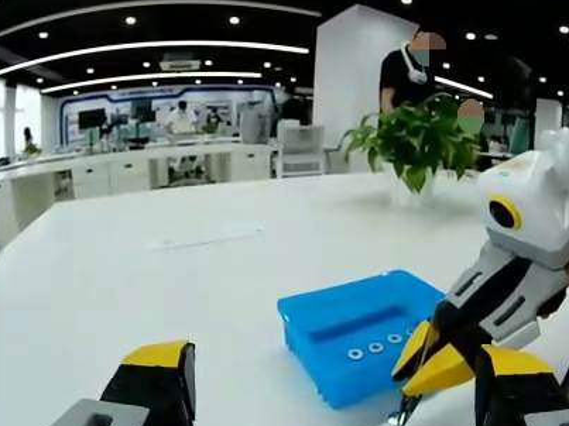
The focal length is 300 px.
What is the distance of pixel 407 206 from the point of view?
0.817 m

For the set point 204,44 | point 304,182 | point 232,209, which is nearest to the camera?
point 232,209

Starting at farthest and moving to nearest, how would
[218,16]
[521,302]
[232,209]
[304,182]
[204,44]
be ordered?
[204,44], [218,16], [304,182], [232,209], [521,302]

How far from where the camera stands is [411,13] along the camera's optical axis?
2884 millimetres

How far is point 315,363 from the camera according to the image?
0.212m

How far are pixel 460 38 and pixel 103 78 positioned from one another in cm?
625.5

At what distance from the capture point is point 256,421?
0.204 metres

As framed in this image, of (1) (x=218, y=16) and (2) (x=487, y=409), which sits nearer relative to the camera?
(2) (x=487, y=409)

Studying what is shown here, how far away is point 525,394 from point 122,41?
5.499 meters

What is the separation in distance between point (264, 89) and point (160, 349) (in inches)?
219.38

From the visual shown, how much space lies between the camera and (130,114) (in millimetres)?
4876

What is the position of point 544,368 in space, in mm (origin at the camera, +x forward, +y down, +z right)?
(63, 57, 86)

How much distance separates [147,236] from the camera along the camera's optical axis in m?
0.616

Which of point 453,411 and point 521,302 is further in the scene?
point 453,411

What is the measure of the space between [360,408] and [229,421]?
112mm

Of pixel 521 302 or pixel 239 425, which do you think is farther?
pixel 239 425

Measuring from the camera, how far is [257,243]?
58.0cm

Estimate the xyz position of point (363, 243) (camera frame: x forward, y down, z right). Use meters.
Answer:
(0.570, 0.061, 0.155)

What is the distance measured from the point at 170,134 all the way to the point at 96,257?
16.489 feet

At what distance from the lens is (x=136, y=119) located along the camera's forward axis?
490.6cm

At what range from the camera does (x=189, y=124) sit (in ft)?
16.577

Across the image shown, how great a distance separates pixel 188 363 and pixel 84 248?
59.3 centimetres

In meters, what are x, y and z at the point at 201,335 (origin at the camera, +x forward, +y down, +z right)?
(0.316, 0.139, -0.101)
